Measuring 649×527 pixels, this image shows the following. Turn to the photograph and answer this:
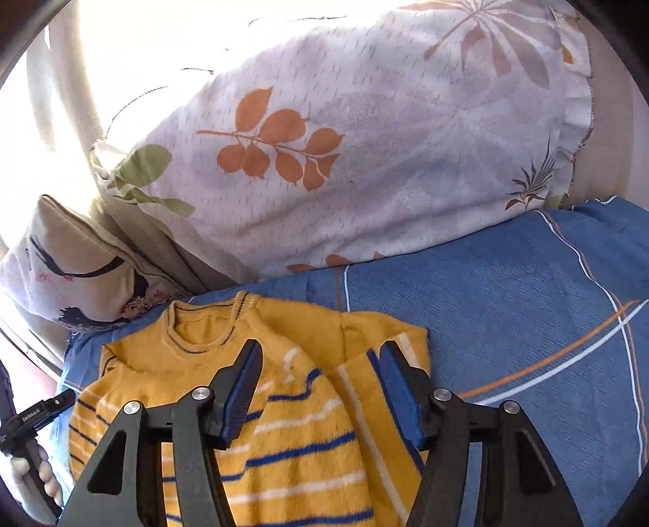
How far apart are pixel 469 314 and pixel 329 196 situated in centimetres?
12.7

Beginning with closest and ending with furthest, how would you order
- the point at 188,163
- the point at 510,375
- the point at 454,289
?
the point at 510,375, the point at 188,163, the point at 454,289

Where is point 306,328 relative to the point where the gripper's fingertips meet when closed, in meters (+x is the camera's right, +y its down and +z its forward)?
(-0.011, 0.002, 0.056)

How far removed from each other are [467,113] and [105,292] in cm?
39.6

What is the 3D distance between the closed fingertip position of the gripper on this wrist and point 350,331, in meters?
0.051

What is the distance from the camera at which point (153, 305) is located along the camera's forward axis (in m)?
0.305

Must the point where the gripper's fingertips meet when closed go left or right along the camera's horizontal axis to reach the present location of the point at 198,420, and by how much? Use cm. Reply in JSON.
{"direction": "left", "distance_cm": 3.8}

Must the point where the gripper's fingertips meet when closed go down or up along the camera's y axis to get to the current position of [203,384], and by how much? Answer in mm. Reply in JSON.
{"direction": "down", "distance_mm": 60}

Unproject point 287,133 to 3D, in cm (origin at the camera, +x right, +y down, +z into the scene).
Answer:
(-1.9, -8.3, 12.6)

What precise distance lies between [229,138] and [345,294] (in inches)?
5.80

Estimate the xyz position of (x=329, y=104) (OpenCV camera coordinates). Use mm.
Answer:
(5, -95, 113)

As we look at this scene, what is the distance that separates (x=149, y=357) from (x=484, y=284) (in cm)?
34.6

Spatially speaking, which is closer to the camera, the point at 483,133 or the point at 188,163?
the point at 483,133

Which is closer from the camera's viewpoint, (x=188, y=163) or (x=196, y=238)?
(x=188, y=163)

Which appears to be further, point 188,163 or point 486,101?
point 188,163

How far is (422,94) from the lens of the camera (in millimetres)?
103

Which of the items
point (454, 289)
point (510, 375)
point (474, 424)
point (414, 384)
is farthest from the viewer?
point (454, 289)

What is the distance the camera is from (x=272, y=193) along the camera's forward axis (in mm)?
161

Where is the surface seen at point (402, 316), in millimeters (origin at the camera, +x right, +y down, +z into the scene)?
(60, 29, 173)

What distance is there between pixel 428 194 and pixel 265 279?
18.3 cm

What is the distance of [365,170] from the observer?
0.145 m

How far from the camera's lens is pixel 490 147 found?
123 millimetres

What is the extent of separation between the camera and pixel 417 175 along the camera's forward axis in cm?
14.8

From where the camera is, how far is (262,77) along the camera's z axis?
105mm

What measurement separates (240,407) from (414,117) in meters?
0.165

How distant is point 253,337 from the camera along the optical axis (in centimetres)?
19.4

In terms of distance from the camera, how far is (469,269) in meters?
0.171
